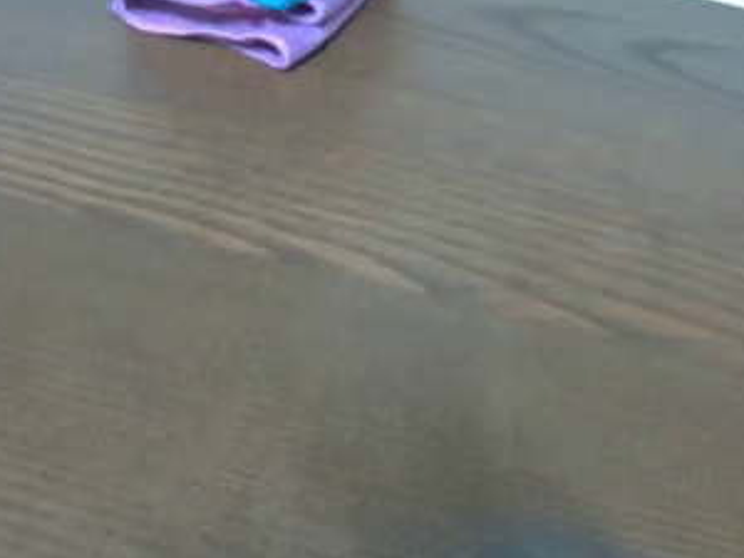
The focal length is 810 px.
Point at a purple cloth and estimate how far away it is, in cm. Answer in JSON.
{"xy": [172, 3], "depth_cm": 40.7}
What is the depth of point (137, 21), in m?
0.409
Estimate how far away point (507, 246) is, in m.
0.346
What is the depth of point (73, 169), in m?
0.335
